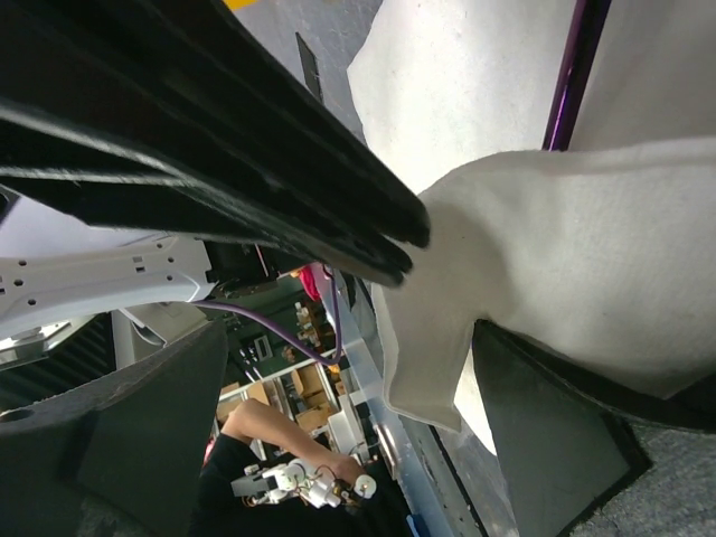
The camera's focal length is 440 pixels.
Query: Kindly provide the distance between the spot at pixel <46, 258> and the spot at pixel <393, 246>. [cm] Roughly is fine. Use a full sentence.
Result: Going straight from the spot at pixel <46, 258> to the spot at pixel <393, 246> covers 40 centimeters.
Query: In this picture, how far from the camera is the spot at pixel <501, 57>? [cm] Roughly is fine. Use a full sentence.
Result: Looking through the camera, the spot at pixel <501, 57> is about 10 centimeters away.
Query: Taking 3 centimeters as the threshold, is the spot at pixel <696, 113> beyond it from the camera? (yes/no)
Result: Yes.
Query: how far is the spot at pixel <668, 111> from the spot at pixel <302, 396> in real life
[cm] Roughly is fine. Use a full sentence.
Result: The distance from the spot at pixel <302, 396> to the spot at pixel <668, 111> is 398 centimeters.
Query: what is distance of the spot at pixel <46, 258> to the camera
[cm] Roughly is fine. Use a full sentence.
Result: The spot at pixel <46, 258> has a depth from the camera of 37 centimeters.
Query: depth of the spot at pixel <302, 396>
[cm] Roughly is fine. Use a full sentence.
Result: Judging by eye, the spot at pixel <302, 396> is 385 centimeters from the camera.
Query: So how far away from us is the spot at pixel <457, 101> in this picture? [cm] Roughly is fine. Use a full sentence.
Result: The camera sees the spot at pixel <457, 101> at a depth of 12 centimeters.
